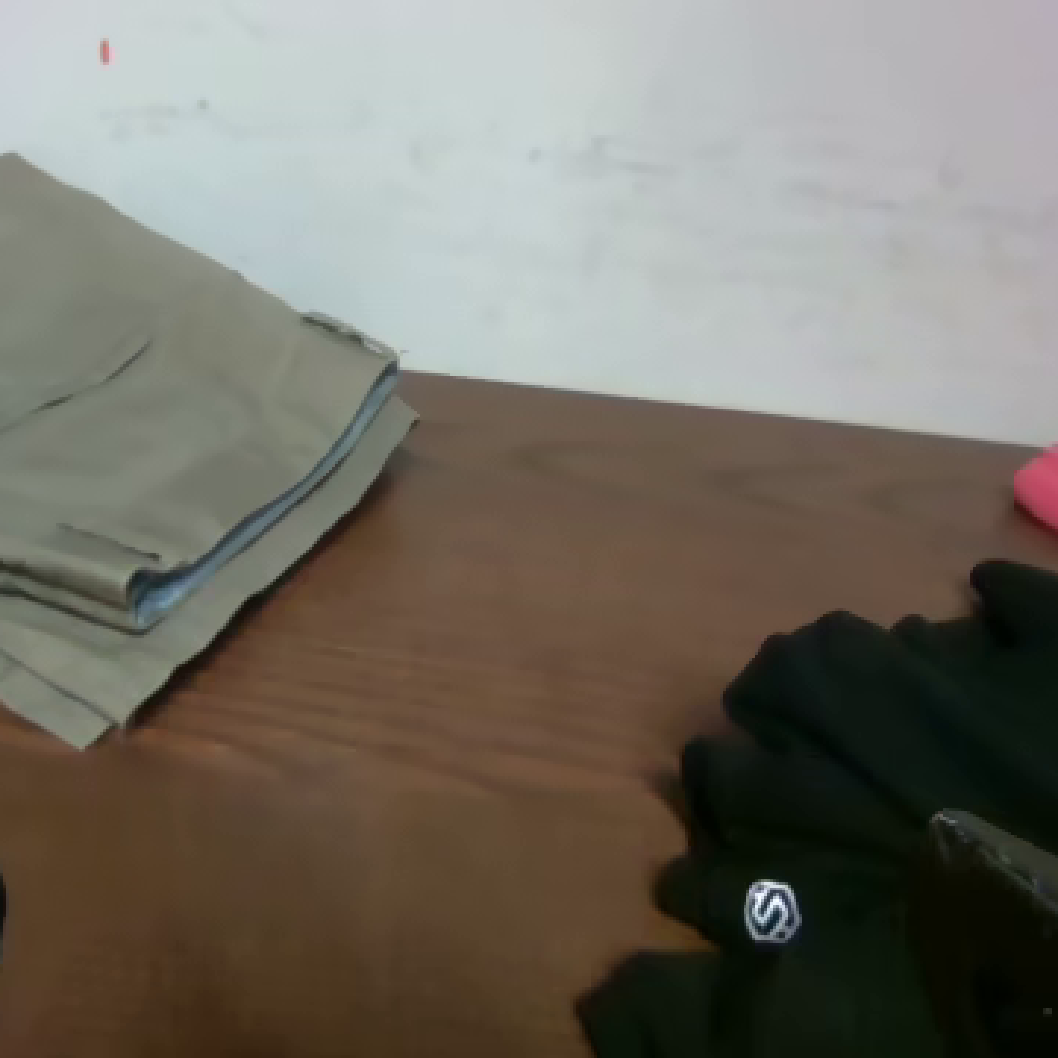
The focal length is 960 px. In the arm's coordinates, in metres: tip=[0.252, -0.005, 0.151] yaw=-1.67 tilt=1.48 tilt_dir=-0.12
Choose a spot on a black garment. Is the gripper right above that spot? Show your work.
Black garment: pixel (1041, 715)
Where the gripper would land: below the image
Error right in the image ~ 0.248 m
Error up in the image ~ 0.211 m
Image right, in the arm's axes = (cos(yaw), sin(yaw)) = (cos(-1.67), sin(-1.67)) = (-0.099, -0.995)
Image up, in the arm's axes = (-sin(yaw), cos(yaw)) = (0.995, -0.099)
Move = error right * image right + error up * image up = 0.248 * (-0.099, -0.995) + 0.211 * (0.995, -0.099) = (0.185, -0.268) m
Goal = tip + move = (0.252, -0.005) + (0.185, -0.268) = (0.437, -0.273) m
Distance to move = sqrt(0.185**2 + (-0.268)**2) = 0.326 m
Lined up (within 0.02 m)? 0.326 >= 0.02, so no
